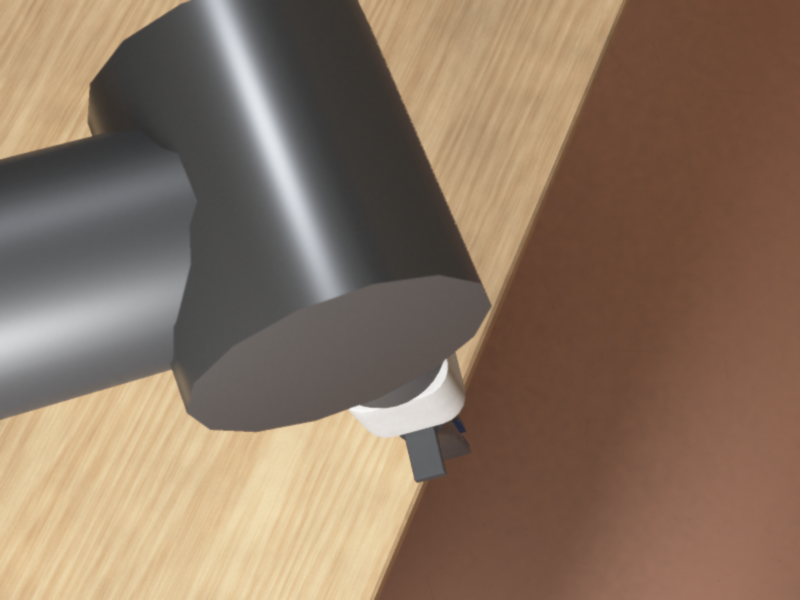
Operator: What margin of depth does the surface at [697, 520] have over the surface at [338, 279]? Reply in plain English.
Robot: About 114.6 centimeters.
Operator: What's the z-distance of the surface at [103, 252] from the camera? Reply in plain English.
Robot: About 42.4 centimeters from the camera.
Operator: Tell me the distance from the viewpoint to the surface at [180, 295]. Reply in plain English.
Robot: 43.2 centimeters or so.
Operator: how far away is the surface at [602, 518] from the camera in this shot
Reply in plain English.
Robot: Close to 155.9 centimeters.
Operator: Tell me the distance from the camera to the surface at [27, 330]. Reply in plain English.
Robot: 42.1 centimeters.
